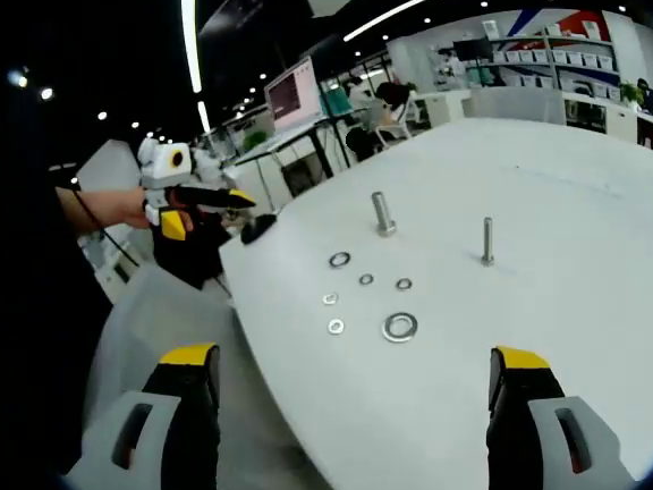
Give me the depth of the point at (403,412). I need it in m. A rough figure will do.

Somewhere near 0.15m.

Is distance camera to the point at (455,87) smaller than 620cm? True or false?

true

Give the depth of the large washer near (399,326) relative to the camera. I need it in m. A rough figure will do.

The camera is 0.22m from the large washer near (399,326).

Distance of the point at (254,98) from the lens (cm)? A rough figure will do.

About 394cm from the camera.

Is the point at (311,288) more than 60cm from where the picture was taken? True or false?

false

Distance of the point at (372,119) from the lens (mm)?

Around 2317mm.

